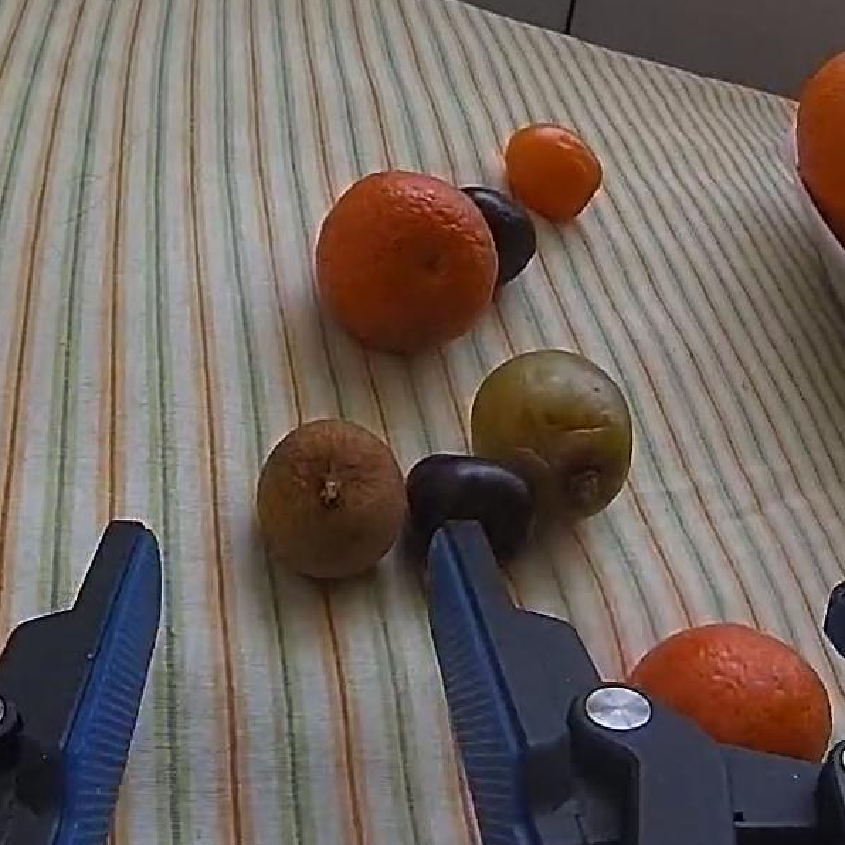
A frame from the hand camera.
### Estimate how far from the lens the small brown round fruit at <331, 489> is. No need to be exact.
I'd estimate 14 centimeters.

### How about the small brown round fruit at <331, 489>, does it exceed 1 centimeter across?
yes

